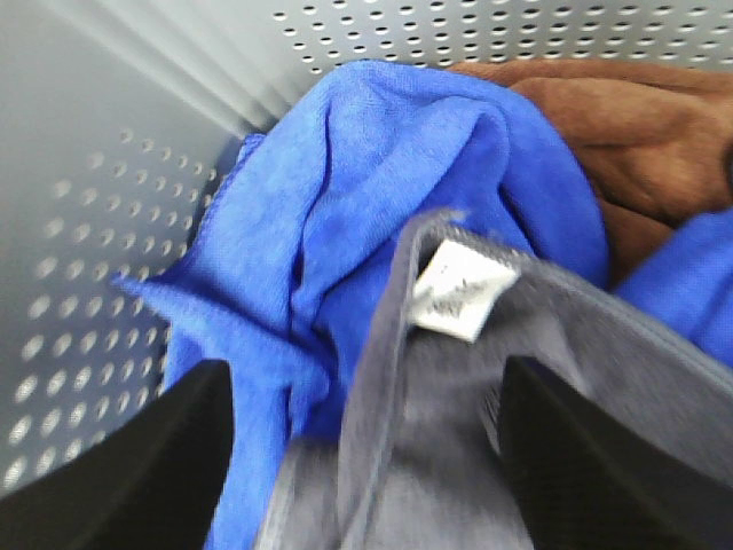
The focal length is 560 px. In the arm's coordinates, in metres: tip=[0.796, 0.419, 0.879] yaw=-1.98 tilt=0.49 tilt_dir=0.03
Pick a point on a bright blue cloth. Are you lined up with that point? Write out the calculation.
Bright blue cloth: at (378, 195)
Where the gripper would land: (390, 374)
Error right in the image ≈ -0.009 m
Error up in the image ≈ 0.056 m
Image right, in the arm's axes = (cos(yaw), sin(yaw)) = (cos(-1.98), sin(-1.98)) = (-0.398, -0.917)
Image up, in the arm's axes = (-sin(yaw), cos(yaw)) = (0.917, -0.398)
Move = error right × image right + error up × image up = -0.009 × (-0.398, -0.917) + 0.056 × (0.917, -0.398) = (0.055, -0.014) m
Target = tip + move = (0.796, 0.419) + (0.055, -0.014) = (0.851, 0.405) m
Length of the move = √(0.055² + (-0.014)²) = 0.057 m
Lined up (within 0.02 m)? 0.057 ≥ 0.02, so no
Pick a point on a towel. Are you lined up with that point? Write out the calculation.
Towel: at (458, 413)
Where the gripper would land: (390, 374)
Error right in the image ≈ 0.018 m
Error up in the image ≈ -0.012 m
Image right, in the arm's axes = (cos(yaw), sin(yaw)) = (cos(-1.98), sin(-1.98)) = (-0.398, -0.917)
Image up, in the arm's axes = (-sin(yaw), cos(yaw)) = (0.917, -0.398)
Move = error right × image right + error up × image up = 0.018 × (-0.398, -0.917) + (-0.012) × (0.917, -0.398) = (-0.018, -0.012) m
Target = tip + move = (0.796, 0.419) + (-0.018, -0.012) = (0.778, 0.407) m
Length of the move = √((-0.018)² + (-0.012)²) = 0.022 m
Lined up (within 0.02 m)? 0.022 ≥ 0.02, so no
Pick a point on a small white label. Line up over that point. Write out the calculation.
Small white label: at (458, 293)
Where the gripper would land: (390, 374)
Error right in the image ≈ 0.018 m
Error up in the image ≈ 0.023 m
Image right, in the arm's axes = (cos(yaw), sin(yaw)) = (cos(-1.98), sin(-1.98)) = (-0.398, -0.917)
Image up, in the arm's axes = (-sin(yaw), cos(yaw)) = (0.917, -0.398)
Move = error right × image right + error up × image up = 0.018 × (-0.398, -0.917) + 0.023 × (0.917, -0.398) = (0.014, -0.026) m
Target = tip + move = (0.796, 0.419) + (0.014, -0.026) = (0.810, 0.393) m
Length of the move = √(0.014² + (-0.026)²) = 0.030 m
Lined up already (within 0.02 m)? 0.030 ≥ 0.02, so no
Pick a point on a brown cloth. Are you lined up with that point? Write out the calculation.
Brown cloth: at (619, 127)
Where the gripper would land: (390, 374)
Error right in the image ≈ 0.074 m
Error up in the image ≈ 0.085 m
Image right, in the arm's axes = (cos(yaw), sin(yaw)) = (cos(-1.98), sin(-1.98)) = (-0.398, -0.917)
Image up, in the arm's axes = (-sin(yaw), cos(yaw)) = (0.917, -0.398)
Move = error right × image right + error up × image up = 0.074 × (-0.398, -0.917) + 0.085 × (0.917, -0.398) = (0.048, -0.102) m
Target = tip + move = (0.796, 0.419) + (0.048, -0.102) = (0.844, 0.317) m
Length of the move = √(0.048² + (-0.102)²) = 0.113 m
Lined up (within 0.02 m)? 0.113 ≥ 0.02, so no
